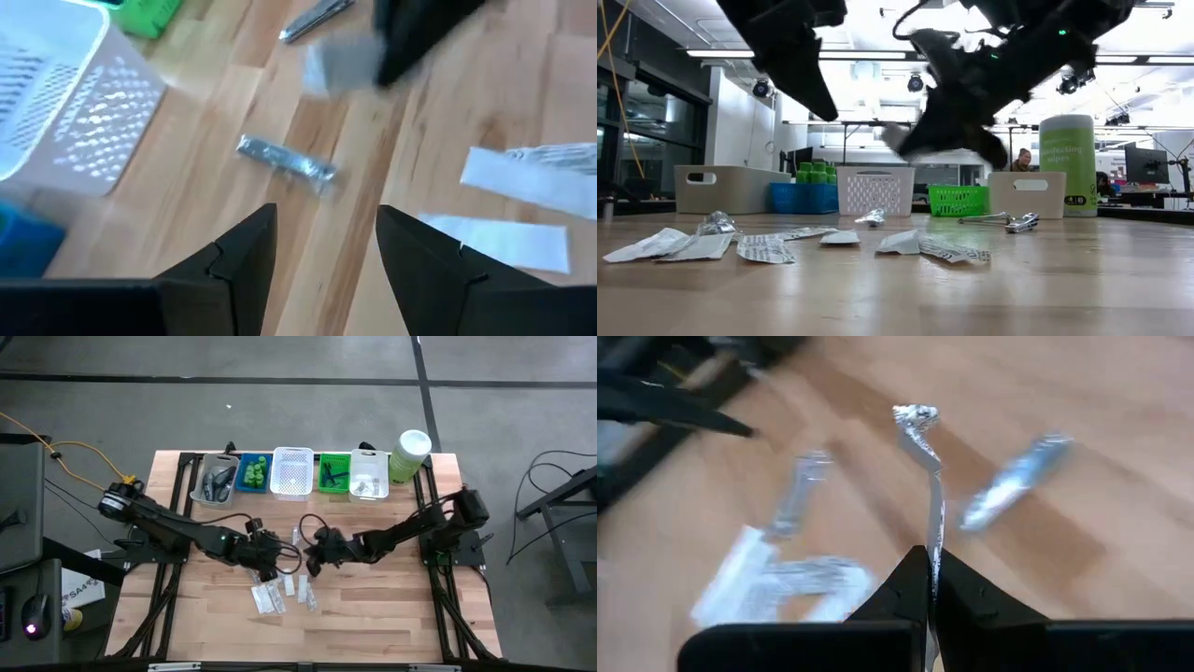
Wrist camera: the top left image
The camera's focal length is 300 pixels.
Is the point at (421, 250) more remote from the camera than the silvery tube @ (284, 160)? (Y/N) N
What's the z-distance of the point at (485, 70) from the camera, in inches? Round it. 9 in
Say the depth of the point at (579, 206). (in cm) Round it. 19 cm
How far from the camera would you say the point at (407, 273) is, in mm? 82 mm
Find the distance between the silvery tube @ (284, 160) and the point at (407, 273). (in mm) 163 mm
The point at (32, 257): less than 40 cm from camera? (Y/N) Y
